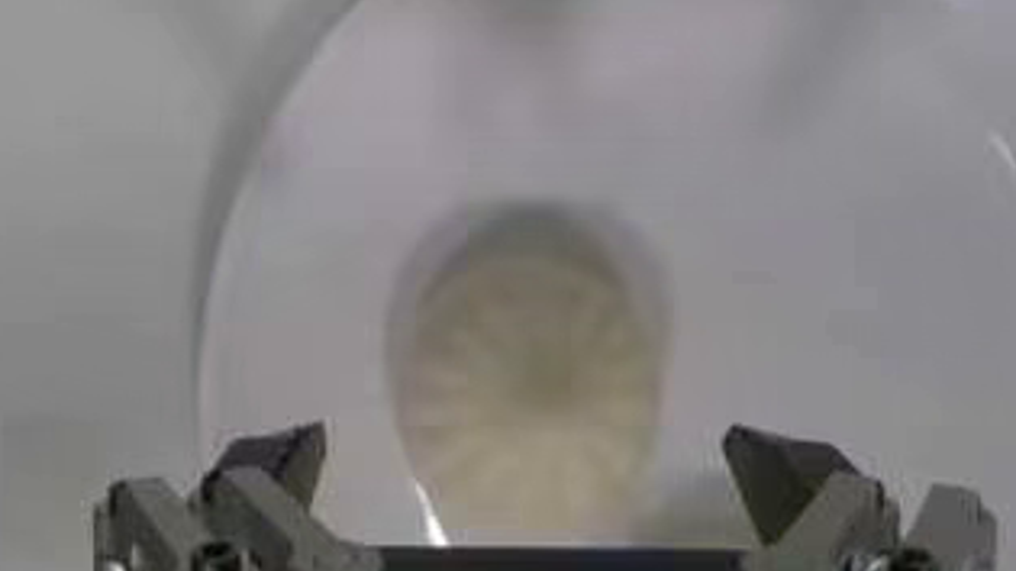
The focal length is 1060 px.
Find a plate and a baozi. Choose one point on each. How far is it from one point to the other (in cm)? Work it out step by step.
Plate: at (888, 150), depth ≈ 33.7 cm
Baozi: at (537, 375), depth ≈ 32.8 cm
Gap in the image plane ≈ 13.3 cm
Depth gap = 33.7 − 32.8 = 0.9 cm
Distance = √(gap in the image plane² + depth gap²) = √(13.3² + 0.9²) = 13.3 cm
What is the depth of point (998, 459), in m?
0.345
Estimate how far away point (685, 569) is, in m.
0.158
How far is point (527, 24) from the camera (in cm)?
31.7
